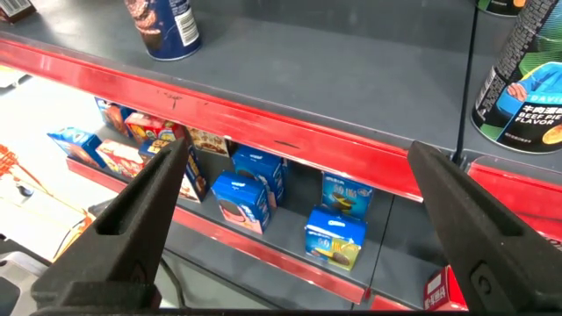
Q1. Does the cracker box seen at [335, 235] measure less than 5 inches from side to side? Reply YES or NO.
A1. YES.

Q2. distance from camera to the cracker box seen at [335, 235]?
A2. 18.7 inches.

